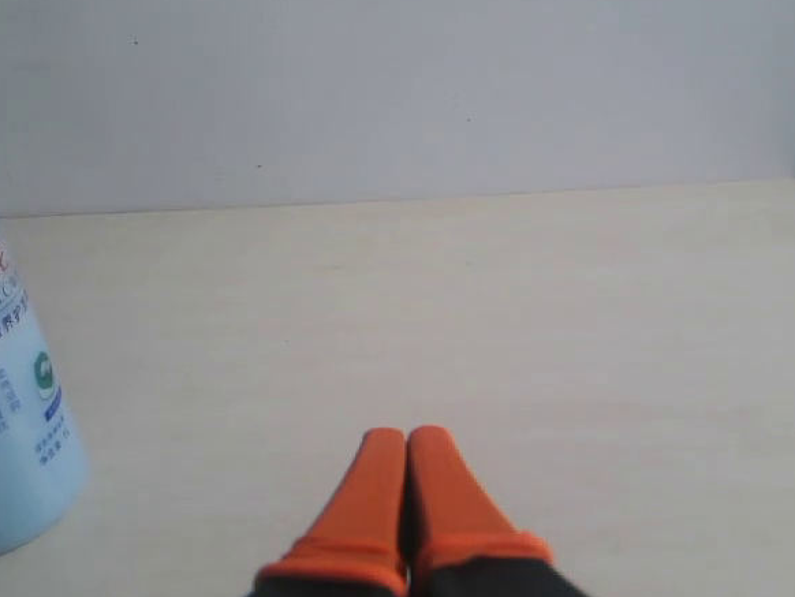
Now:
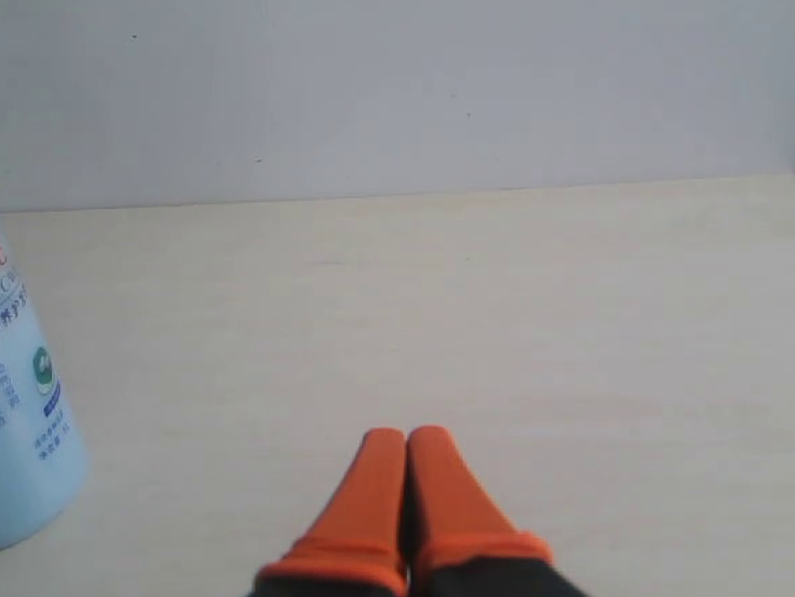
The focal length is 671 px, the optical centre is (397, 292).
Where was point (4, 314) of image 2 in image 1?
[6, 320]
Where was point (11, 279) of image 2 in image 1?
[13, 284]
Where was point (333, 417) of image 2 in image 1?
[333, 420]
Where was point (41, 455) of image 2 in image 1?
[42, 460]
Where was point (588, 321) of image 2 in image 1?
[586, 324]
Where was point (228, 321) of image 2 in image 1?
[228, 325]
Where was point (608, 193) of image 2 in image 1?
[607, 196]
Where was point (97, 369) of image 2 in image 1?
[98, 373]
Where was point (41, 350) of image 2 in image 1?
[42, 355]
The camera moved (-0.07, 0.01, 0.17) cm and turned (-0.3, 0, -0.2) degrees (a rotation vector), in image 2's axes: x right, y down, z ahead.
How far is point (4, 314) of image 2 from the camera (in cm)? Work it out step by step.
Match in image 1: (6, 320)
Lens distortion: small
Without the rotation = (6, 320) rotated by (0.3, 0, 0.2) degrees = (6, 315)
Parallax in x = 6 − 4 = 2 px, too small to triangulate
Estimated depth ≈ 29.6 cm
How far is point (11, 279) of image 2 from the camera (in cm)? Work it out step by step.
Match in image 1: (13, 284)
Lens distortion: small
Without the rotation = (13, 284) rotated by (0.3, 0, 0.2) degrees = (13, 279)
Parallax in x = 13 − 11 = 2 px, too small to triangulate
Estimated depth ≈ 30.4 cm
